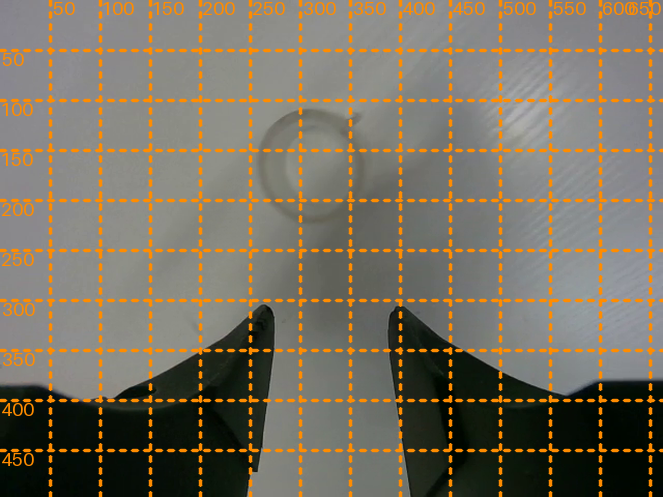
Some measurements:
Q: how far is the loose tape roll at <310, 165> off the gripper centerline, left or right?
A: Left by 1.0 cm.
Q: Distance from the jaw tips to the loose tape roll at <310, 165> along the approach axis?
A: 8.3 cm.
